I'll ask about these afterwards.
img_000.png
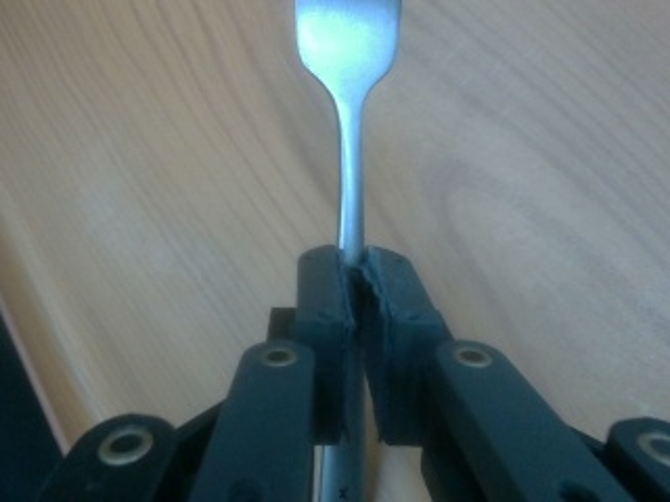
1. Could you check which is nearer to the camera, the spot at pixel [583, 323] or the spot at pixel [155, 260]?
The spot at pixel [583, 323].
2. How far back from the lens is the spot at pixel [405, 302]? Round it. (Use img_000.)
0.08 m.
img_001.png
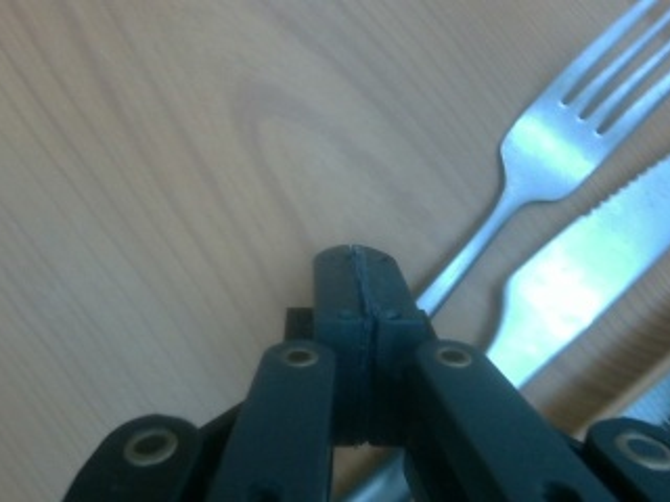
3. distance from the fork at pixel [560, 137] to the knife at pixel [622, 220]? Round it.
0.03 m.
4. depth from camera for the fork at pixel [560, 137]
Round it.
0.13 m.
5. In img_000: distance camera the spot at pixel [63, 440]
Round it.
0.15 m.
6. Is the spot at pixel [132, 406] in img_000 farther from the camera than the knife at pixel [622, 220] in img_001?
Yes.
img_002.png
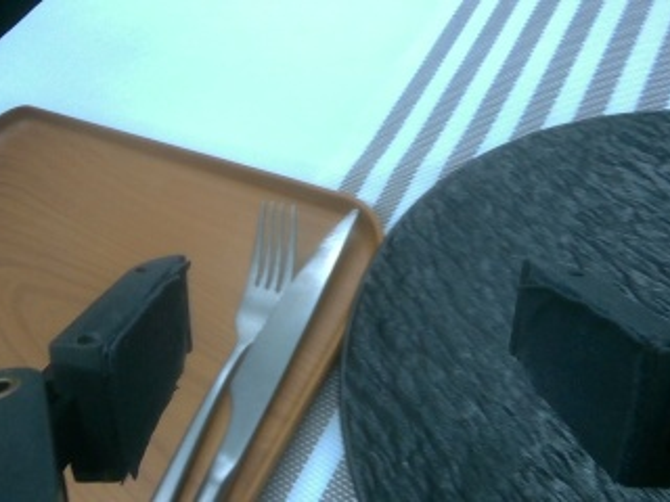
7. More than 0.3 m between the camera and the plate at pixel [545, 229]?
No.
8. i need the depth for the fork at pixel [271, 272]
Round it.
0.22 m.
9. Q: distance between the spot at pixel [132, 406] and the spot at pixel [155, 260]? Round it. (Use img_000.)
0.05 m.
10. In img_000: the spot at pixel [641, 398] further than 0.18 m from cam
No.
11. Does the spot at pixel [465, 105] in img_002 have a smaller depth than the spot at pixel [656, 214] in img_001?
No.
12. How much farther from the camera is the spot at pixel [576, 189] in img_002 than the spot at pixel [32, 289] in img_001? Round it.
0.08 m.
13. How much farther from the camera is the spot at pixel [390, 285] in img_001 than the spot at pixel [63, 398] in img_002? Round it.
0.02 m.
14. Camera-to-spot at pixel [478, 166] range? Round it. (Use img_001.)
0.12 m.
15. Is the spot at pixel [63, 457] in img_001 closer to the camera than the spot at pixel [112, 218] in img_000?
Yes.
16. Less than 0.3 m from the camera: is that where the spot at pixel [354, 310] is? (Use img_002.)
Yes.
